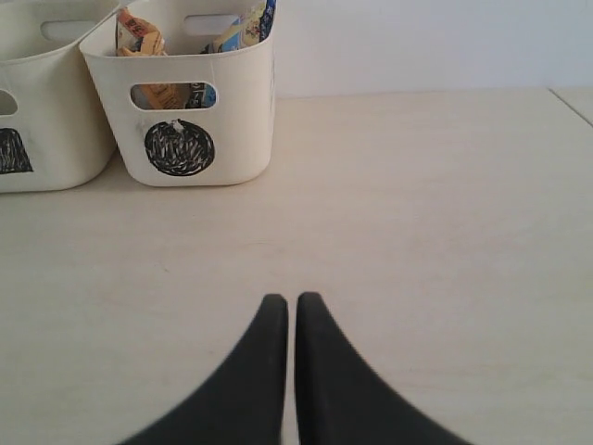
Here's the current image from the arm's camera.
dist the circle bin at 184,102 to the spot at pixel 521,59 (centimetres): 46.6
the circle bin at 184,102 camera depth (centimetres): 44.5
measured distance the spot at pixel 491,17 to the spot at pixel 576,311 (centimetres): 41.8
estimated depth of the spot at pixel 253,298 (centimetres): 35.5
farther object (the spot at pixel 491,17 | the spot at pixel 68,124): spot at pixel 491,17
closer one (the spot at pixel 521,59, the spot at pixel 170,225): spot at pixel 170,225
